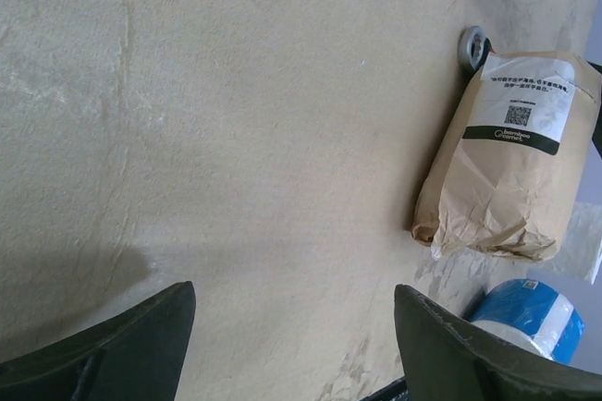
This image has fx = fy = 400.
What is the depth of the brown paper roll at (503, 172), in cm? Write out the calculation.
True size ≈ 14.7 cm
Opposite edges: (482, 252), (537, 52)
Apparent size = sqrt((537 - 482)^2 + (252 - 52)^2) = 207 px
Depth = focal length * true size / apparent size = 400 * 14.7 / 207 = 28.4 cm
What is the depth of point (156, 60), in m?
0.140
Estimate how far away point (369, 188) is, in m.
0.261
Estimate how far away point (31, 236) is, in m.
0.124
